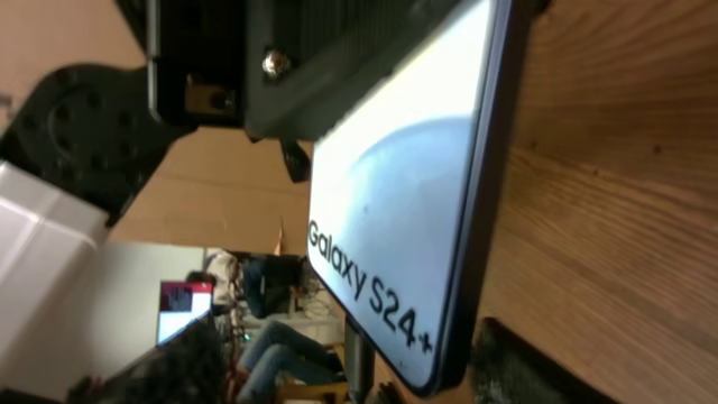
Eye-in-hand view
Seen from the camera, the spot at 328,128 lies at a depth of 10.9 centimeters.
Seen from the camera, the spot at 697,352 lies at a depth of 21.2 centimeters.
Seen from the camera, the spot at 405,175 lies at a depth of 7.6 centimeters.
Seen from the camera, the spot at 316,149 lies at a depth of 12.0 centimeters.
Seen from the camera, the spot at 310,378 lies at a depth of 190.9 centimeters.
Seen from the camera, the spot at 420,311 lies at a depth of 7.3 centimeters.
